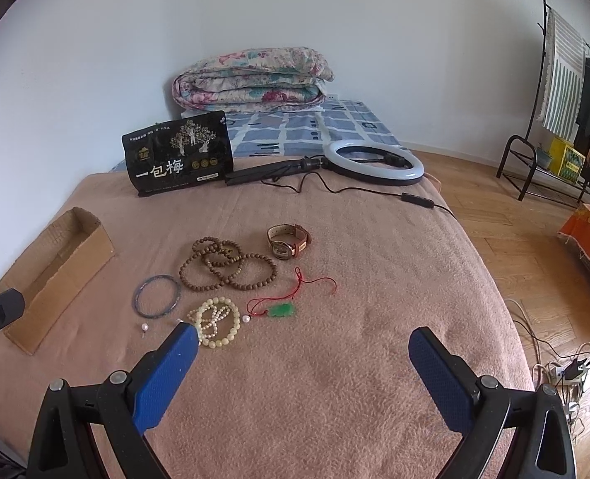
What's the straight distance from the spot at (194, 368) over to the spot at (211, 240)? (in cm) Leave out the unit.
19.2

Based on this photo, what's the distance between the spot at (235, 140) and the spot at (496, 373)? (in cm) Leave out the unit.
86.1

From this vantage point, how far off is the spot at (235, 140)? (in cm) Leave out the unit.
77.0

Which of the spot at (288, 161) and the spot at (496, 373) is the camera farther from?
spot at (288, 161)

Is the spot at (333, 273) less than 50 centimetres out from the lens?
yes

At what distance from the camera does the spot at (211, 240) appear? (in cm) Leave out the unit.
36.4

